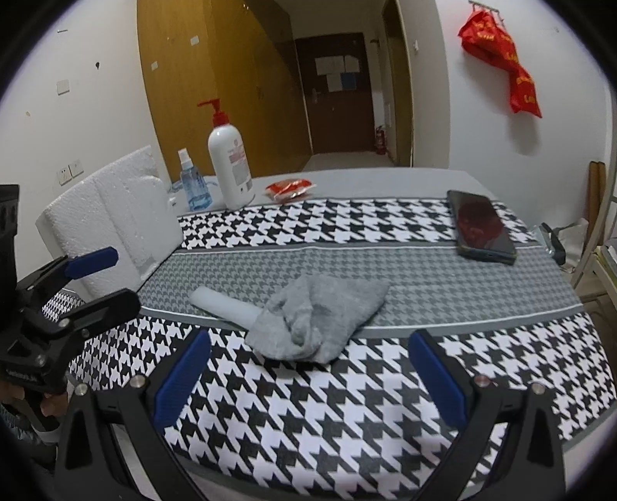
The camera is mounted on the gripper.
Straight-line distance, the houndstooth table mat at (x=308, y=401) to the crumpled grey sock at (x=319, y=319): 6 centimeters.
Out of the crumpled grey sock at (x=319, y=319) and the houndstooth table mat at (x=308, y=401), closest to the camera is the houndstooth table mat.
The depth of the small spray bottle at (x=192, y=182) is 41 centimeters.
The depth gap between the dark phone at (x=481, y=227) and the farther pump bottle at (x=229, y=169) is 12 centimeters.
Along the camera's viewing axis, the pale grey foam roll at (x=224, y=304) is 20 centimeters out.
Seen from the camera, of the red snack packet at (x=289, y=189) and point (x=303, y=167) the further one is point (x=303, y=167).
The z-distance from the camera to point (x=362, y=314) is 17 centimeters.
